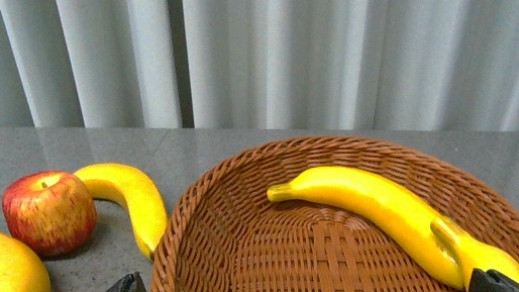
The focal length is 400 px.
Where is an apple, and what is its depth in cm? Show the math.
Location: (46, 205)
Edge pixels: (37, 173), (63, 253)
Size in the image = sqrt((63 - 37)**2 + (253 - 173)**2) = 84 px
Real size ~ 7.4 cm
Depth = focal length * real size / size in the image = 400 * 7.4 / 84 = 35.2 cm
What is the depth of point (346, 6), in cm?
56.2
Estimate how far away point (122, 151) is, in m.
0.556
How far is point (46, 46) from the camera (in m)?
0.591
